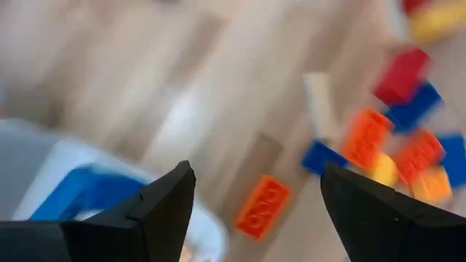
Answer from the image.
To be in line with the blue block at pixel (x=80, y=193), the fingertips should slide 14.5cm to the left.
The forward offset of the blue block at pixel (x=80, y=193) from the gripper's fingertips along the approach axis is 7.6cm.
From the end effector fingertips to the orange block at pixel (x=263, y=206) it is 15.1cm.
To point right at the blue block at pixel (x=80, y=193), the image-frame shift for the gripper is down.
